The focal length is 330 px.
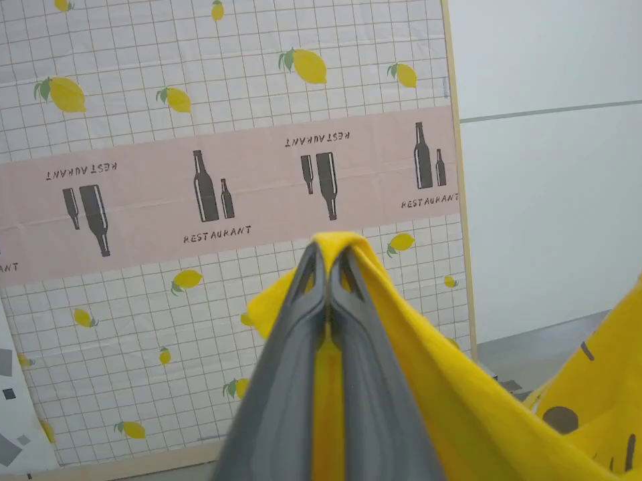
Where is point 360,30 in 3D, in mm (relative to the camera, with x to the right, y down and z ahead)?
(100, -547, 823)

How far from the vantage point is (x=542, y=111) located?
1124mm

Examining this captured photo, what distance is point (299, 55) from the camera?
2.656ft

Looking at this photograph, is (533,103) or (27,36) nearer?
(27,36)

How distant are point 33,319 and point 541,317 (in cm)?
164.2

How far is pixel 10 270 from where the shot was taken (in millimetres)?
780

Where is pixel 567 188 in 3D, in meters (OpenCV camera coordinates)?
(0.898, -0.193, 1.184)

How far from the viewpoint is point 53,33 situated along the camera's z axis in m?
0.71

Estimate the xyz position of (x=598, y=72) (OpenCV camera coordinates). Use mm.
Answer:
(1001, -607, 1135)

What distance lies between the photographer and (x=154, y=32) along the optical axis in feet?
2.45

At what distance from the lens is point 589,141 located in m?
1.17

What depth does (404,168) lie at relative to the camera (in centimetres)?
89.8

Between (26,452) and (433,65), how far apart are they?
1.55 metres

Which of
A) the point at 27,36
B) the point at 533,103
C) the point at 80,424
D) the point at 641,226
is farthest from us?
the point at 641,226

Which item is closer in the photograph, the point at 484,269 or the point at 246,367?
the point at 246,367

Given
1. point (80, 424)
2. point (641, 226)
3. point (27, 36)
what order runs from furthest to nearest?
point (641, 226) → point (80, 424) → point (27, 36)

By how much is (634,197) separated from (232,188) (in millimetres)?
1500

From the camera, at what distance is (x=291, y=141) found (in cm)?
84.0

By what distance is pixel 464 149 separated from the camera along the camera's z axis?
3.607 feet

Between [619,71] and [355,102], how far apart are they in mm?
1082

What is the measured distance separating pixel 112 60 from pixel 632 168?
1.76m

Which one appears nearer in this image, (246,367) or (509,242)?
(246,367)

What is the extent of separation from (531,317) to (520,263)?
0.22m
